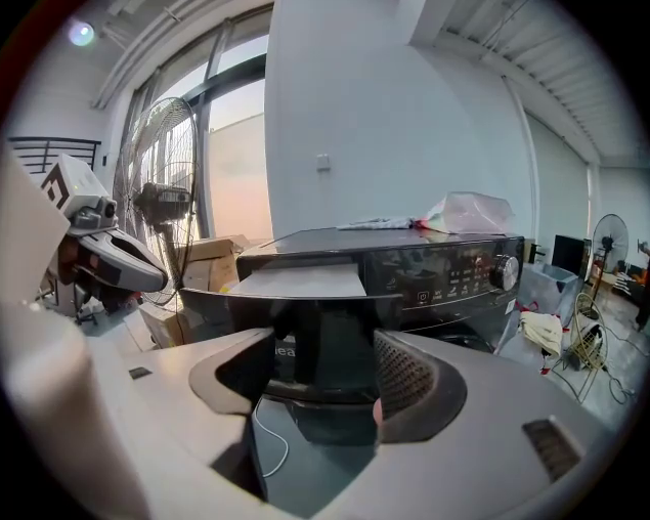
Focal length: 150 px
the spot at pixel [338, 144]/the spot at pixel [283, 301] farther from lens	the spot at pixel [338, 144]
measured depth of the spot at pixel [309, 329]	10.3 cm
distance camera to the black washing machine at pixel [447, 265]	19.7 cm
